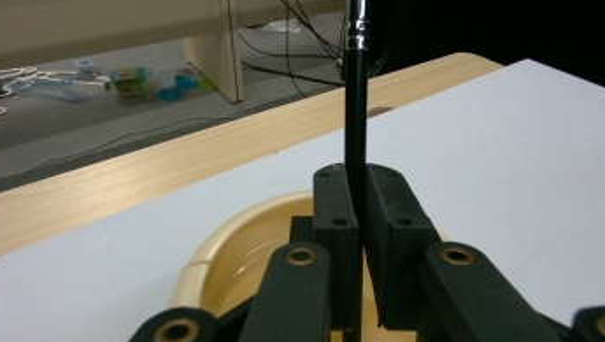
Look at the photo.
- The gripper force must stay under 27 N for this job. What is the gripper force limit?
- The gripper force must stay under 27 N.
- In this picture, how far from the camera is the cup seen at (241, 253) in inches? Roughly is fine.
- 6 inches
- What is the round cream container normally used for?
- It is normally used for holding things such as food, liquid or small items.
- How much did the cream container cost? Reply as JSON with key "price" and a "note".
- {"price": null, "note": "The photo can't show what it cost."}
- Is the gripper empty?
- No, it's holding a thin stick.
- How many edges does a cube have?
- A cube has 12 edges.
